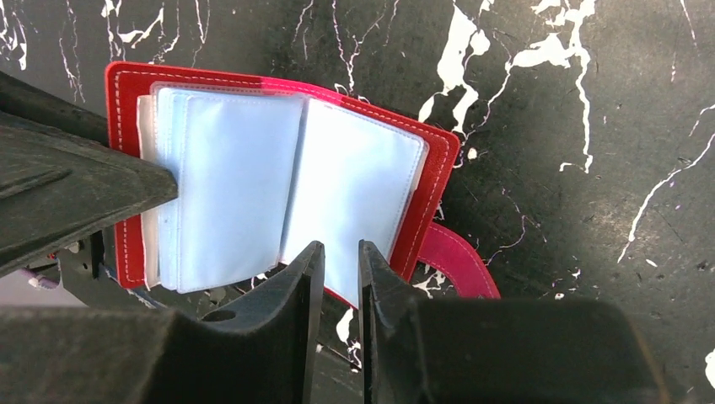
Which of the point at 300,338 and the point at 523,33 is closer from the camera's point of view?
the point at 300,338

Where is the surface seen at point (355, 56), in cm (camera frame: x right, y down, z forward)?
(-0.1, -6.7, 16.3)

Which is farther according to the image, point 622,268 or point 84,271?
point 84,271

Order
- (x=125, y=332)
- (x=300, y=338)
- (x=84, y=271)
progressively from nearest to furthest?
(x=125, y=332)
(x=300, y=338)
(x=84, y=271)

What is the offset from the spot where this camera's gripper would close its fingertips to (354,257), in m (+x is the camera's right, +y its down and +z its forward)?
(0.006, 0.006, 0.018)

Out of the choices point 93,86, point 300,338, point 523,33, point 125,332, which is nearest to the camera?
point 125,332

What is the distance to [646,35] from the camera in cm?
12.0

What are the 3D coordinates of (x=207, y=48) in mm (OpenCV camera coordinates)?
(-81, -85, 195)

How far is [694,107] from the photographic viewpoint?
12.0 cm

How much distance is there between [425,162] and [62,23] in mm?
259

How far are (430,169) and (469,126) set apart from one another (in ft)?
0.09

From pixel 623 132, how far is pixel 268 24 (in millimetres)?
158

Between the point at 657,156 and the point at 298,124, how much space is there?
0.458ft

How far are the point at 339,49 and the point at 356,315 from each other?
0.14m

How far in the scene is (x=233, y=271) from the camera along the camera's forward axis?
0.591ft

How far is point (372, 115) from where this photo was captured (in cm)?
15.6

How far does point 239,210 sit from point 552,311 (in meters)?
0.15

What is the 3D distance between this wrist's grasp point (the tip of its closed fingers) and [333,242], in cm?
2.4

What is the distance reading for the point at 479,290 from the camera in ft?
0.49

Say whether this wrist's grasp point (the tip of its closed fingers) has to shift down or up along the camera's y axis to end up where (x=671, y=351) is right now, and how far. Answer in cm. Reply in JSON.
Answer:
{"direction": "down", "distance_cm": 4.1}

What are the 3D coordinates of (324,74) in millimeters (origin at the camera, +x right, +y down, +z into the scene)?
(-16, -62, 172)

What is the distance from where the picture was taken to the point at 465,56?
0.473 ft

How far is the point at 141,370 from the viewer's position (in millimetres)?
32

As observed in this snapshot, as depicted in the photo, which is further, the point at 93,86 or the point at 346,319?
the point at 93,86

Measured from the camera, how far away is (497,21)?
0.14m

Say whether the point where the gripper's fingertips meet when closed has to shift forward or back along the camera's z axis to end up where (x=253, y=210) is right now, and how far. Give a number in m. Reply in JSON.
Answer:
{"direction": "forward", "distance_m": 0.022}

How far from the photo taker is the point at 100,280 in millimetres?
321
